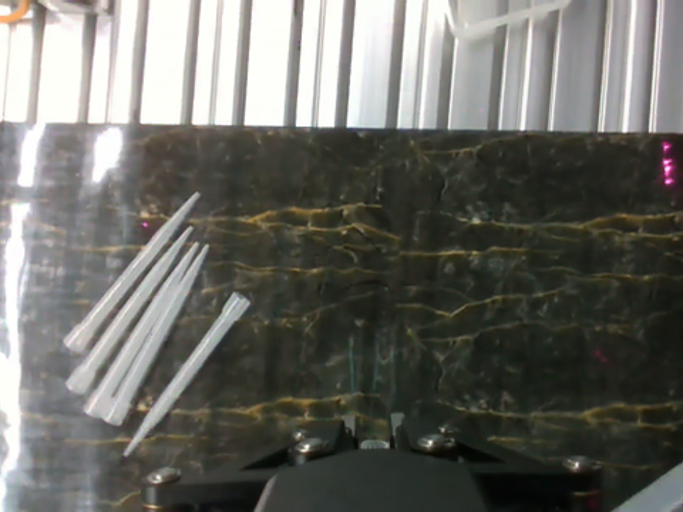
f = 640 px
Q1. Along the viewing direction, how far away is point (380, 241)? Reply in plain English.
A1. Looking through the camera, point (380, 241) is about 49.7 centimeters away.

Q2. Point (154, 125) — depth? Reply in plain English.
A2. From the lens, point (154, 125) is about 50.6 centimeters away.

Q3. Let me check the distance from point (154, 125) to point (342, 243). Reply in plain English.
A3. Measured point to point, point (154, 125) and point (342, 243) are 17.0 centimeters apart.

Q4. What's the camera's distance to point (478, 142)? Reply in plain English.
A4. Point (478, 142) appears at a camera distance of 49.4 centimeters.

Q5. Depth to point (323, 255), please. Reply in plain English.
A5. The distance from the camera to point (323, 255) is 49.8 centimeters.

